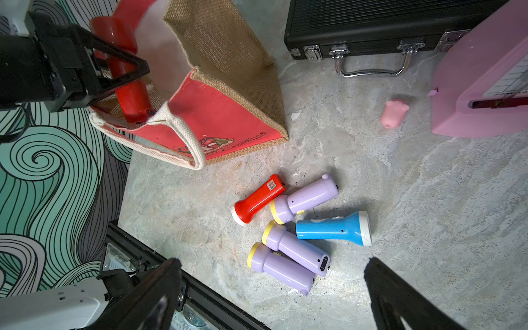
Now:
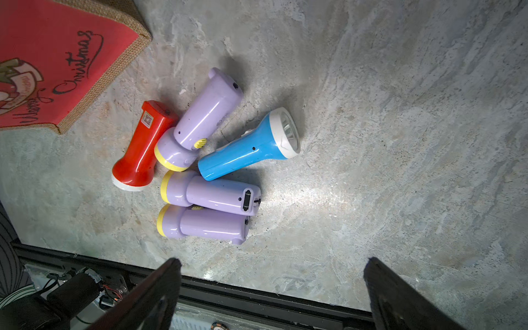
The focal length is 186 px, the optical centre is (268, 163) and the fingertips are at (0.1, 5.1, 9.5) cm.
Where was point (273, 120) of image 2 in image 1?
[362, 218]
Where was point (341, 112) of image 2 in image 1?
[405, 227]
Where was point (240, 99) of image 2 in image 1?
[337, 195]
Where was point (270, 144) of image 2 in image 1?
[355, 232]
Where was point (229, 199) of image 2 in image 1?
[309, 258]
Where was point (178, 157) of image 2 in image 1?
[285, 215]
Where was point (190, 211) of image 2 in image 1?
[273, 254]
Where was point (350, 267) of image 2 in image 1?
out of view
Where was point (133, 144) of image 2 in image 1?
[253, 194]
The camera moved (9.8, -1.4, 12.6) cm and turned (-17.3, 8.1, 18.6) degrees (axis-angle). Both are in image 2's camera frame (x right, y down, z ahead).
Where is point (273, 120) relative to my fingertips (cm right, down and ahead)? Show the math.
Match in image 1: (362, 218)
Lens distortion: small
Corrected for the turn = (362, 218) rotated by (17.3, -8.1, -18.6) degrees = (333, 134)
Parallax in x = 333 - 273 = 60 px
Pixels from centre = 333 - 268 = 65 px
Depth = (focal length * move right - pixels from centre * move ahead) / parallax = (186 * 9.8 - 65 * 12.6) / 60 = (1822.8 - 819) / 60 = 1003.8 / 60 = 16.7 cm
Right of the camera ~ 0.5 cm
Down from the camera ~ -3.6 cm
From the fingertips = (right, down, depth) - fingertips = (0.5, -3.6, 16.7) - (0.1, 5.1, 9.5) = (0.4, -8.7, 7.2) cm
Would the fingertips close on that exact spot? no
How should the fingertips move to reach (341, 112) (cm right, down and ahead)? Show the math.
Match in image 1: (405, 227)
Lens distortion: small
Corrected for the turn = (405, 227) rotated by (17.3, -8.1, -18.6) degrees = (369, 129)
Parallax in x = 369 - 341 = 28 px
Pixels from centre = 369 - 268 = 101 px
Depth = (focal length * move right - pixels from centre * move ahead) / parallax = (186 * 9.8 - 101 * 12.6) / 28 = (1822.8 - 1272.6) / 28 = 550.2 / 28 = 19.7 cm
Right of the camera ~ 7.6 cm
Down from the camera ~ -5.0 cm
From the fingertips = (right, down, depth) - fingertips = (7.6, -5.0, 19.7) - (0.1, 5.1, 9.5) = (7.5, -10.1, 10.2) cm
Would the fingertips close on that exact spot? no
